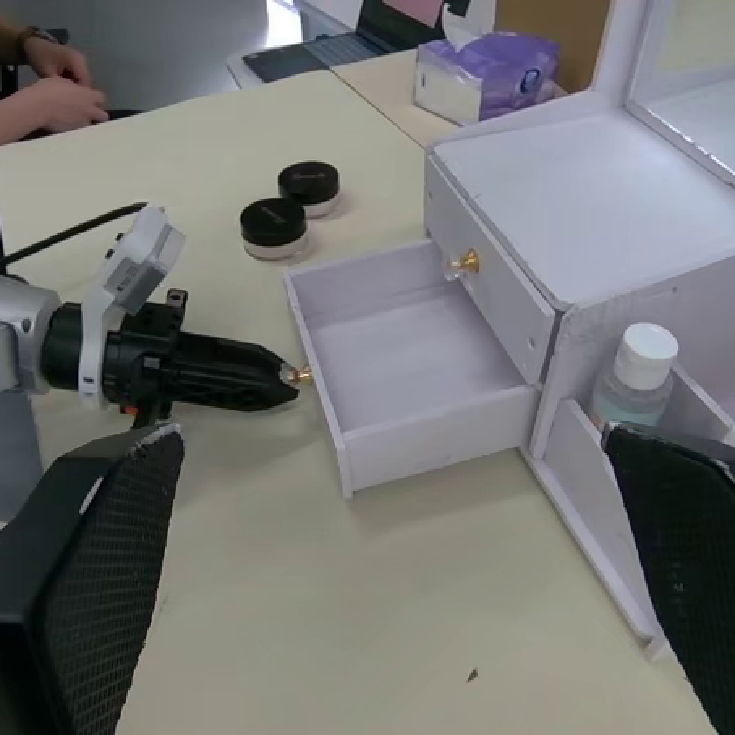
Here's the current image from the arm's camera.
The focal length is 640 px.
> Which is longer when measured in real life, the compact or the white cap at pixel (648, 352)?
compact
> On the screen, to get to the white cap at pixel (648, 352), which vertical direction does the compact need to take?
down
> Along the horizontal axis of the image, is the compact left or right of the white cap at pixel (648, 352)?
left
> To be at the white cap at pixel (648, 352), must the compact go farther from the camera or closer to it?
closer
